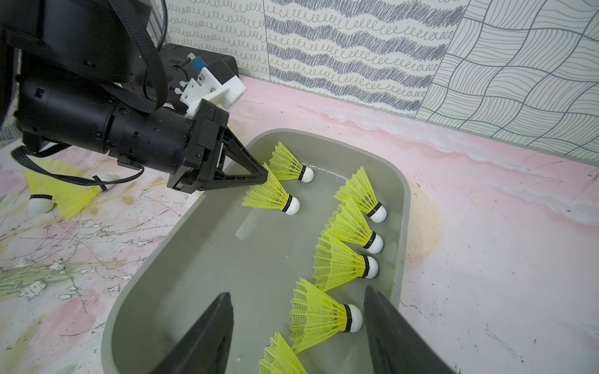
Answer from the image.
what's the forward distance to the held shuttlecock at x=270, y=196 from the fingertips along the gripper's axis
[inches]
8.2 inches

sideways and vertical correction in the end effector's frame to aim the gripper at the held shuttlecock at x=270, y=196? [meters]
left: 0.041 meters, down: 0.068 meters

